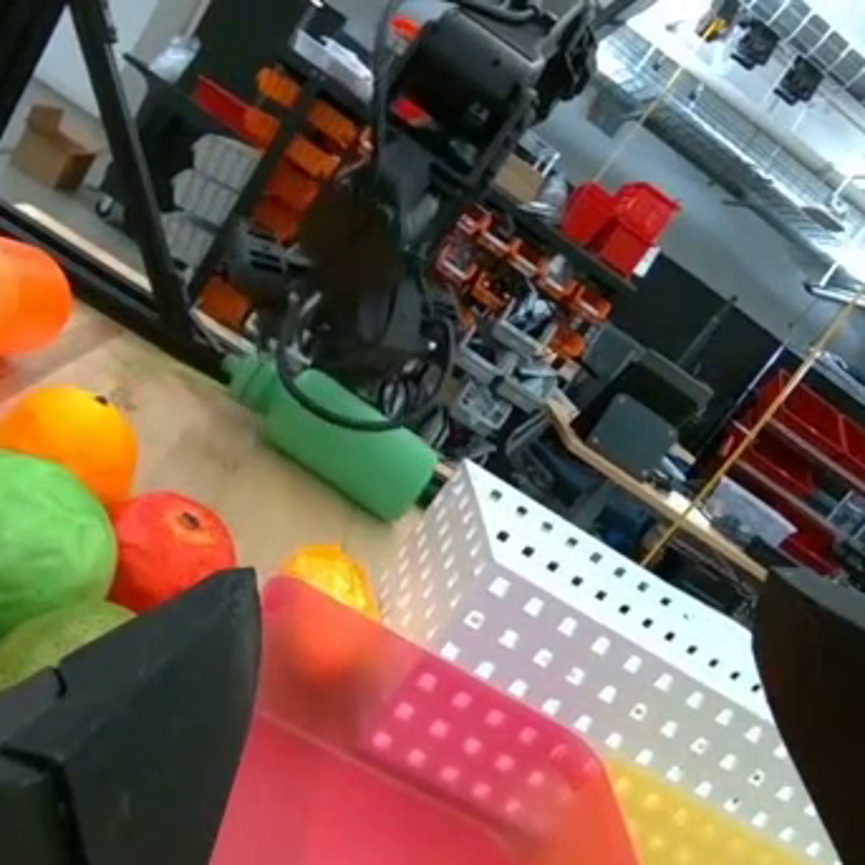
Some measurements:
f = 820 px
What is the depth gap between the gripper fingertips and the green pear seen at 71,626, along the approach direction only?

Around 5.2in.

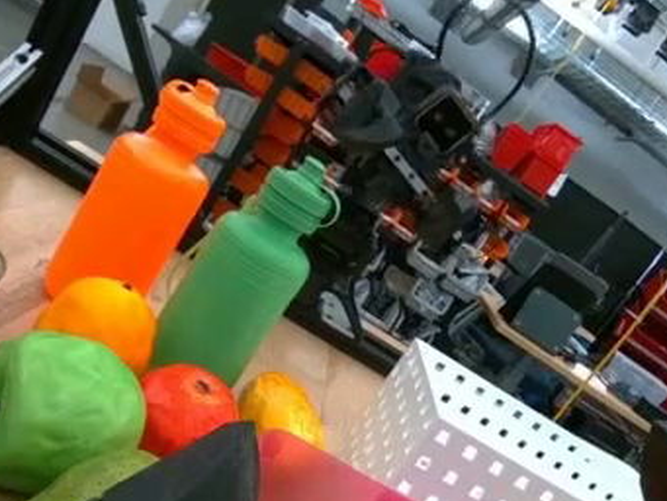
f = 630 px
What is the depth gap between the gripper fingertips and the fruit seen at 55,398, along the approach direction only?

Around 6.5in.

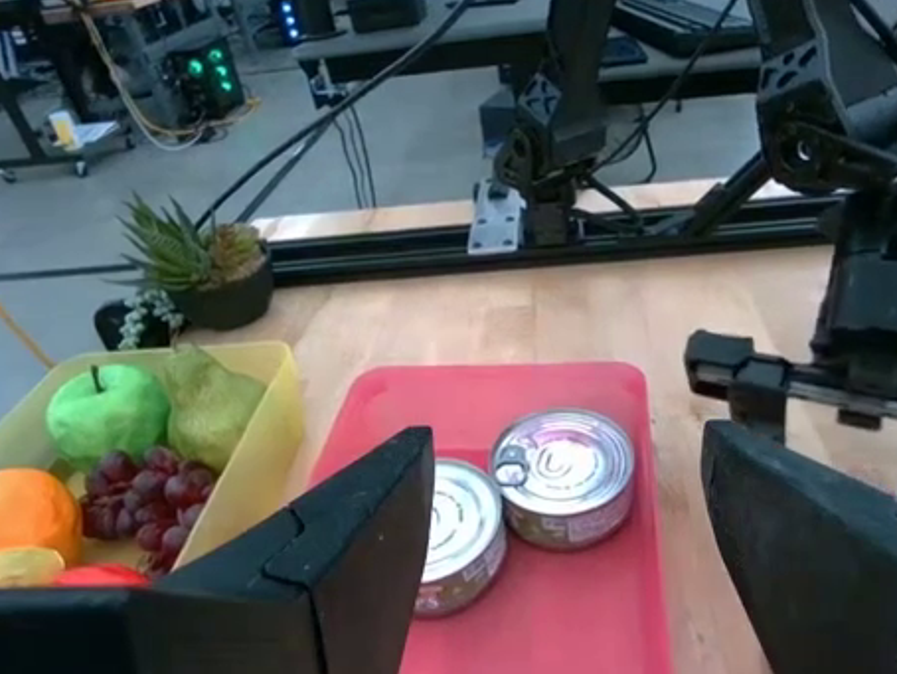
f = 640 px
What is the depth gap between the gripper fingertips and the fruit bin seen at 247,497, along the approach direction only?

Around 9.0in.

